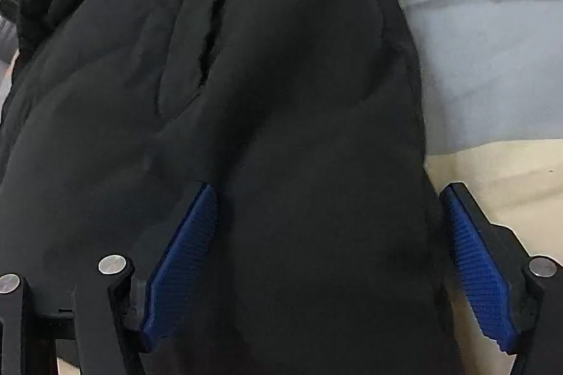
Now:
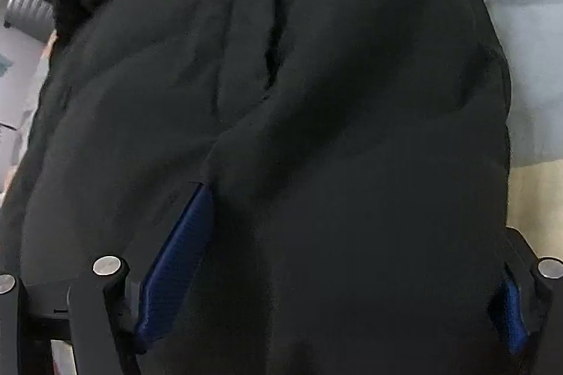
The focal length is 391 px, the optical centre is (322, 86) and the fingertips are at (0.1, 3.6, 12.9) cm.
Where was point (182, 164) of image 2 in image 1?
[128, 163]
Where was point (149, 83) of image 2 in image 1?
[102, 91]
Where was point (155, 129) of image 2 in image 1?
[106, 132]
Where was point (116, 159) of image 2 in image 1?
[71, 161]
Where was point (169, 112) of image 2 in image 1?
[118, 116]
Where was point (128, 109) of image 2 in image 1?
[82, 116]
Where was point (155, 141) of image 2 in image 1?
[105, 143]
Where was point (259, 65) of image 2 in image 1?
[194, 68]
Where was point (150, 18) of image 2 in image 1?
[105, 32]
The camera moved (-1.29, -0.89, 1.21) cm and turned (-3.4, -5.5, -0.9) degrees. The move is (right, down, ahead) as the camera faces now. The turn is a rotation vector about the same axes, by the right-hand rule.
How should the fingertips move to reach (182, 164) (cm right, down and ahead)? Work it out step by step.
Match in image 1: (128, 163)
Lens distortion: too large to triangulate
Estimated depth ~ 12.7 cm
Right of the camera ~ -4.8 cm
Down from the camera ~ 2.7 cm
Offset = (right, down, depth) - fingertips = (-4.8, 2.7, 12.7) - (0.1, 3.6, 12.9) = (-4.9, -0.9, -0.2) cm
Is that point where the fingertips would close? maybe
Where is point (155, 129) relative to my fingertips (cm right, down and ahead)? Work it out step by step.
Match in image 1: (106, 132)
Lens distortion: too large to triangulate
Estimated depth ~ 14.4 cm
Right of the camera ~ -6.6 cm
Down from the camera ~ 1.7 cm
Offset = (right, down, depth) - fingertips = (-6.6, 1.7, 14.4) - (0.1, 3.6, 12.9) = (-6.7, -1.9, 1.5) cm
Is that point where the fingertips would close? no
